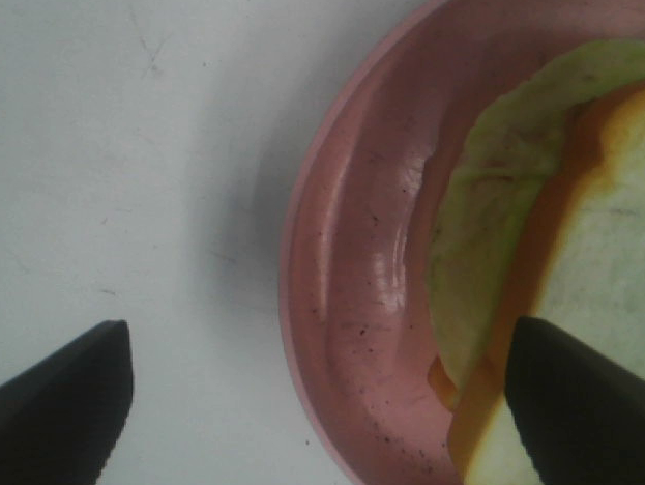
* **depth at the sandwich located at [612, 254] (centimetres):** 14.6
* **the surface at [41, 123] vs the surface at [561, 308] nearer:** surface at [561, 308]
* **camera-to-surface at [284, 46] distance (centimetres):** 17.3
